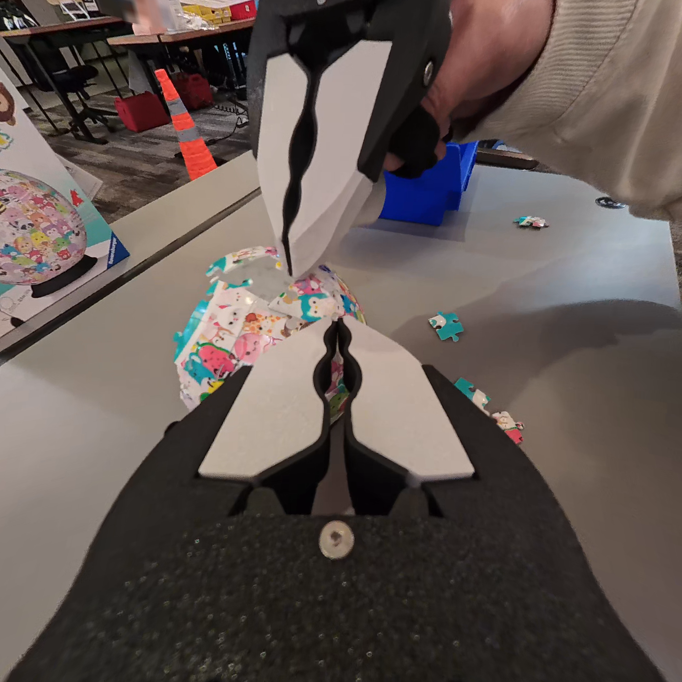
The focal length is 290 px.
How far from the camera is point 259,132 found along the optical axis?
0.134 metres

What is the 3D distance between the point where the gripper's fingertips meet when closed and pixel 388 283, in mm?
208

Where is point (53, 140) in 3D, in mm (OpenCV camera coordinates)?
(-3382, -2351, 3361)

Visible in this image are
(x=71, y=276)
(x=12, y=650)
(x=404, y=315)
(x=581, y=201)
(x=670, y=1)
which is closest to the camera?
(x=670, y=1)

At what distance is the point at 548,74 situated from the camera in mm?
148

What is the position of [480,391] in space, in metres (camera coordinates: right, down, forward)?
(0.115, 0.041, 0.235)

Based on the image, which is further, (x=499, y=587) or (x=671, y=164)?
(x=671, y=164)

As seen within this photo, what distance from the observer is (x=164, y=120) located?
135.48 inches

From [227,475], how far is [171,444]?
0.72 inches

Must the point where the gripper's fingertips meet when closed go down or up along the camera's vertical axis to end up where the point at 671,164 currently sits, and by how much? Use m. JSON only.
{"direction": "up", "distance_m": 0.098}

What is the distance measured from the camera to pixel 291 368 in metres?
0.094

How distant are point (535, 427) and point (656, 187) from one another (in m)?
0.177

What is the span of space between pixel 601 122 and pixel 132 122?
4.611 metres

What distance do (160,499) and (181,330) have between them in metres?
0.292

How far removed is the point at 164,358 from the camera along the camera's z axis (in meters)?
0.289

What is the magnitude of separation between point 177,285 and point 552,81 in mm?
389

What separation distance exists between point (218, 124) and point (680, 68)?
4.154m

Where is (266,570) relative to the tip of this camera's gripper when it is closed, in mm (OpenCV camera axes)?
(-11, 46, -98)

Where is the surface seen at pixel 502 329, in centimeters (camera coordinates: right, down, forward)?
(15.7, -1.1, 27.8)

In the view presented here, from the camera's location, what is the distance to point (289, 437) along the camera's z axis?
7.1 cm

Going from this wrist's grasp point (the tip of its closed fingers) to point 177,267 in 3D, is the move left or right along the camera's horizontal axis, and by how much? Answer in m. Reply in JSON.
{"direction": "left", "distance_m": 0.222}

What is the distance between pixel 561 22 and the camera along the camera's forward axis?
5.29 inches

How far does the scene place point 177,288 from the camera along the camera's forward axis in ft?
1.182

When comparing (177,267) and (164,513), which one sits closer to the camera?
(164,513)

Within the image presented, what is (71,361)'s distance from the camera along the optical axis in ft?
0.972

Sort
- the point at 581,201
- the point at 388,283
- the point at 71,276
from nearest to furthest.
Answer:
1. the point at 388,283
2. the point at 71,276
3. the point at 581,201

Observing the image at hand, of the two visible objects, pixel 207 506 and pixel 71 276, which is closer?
pixel 207 506
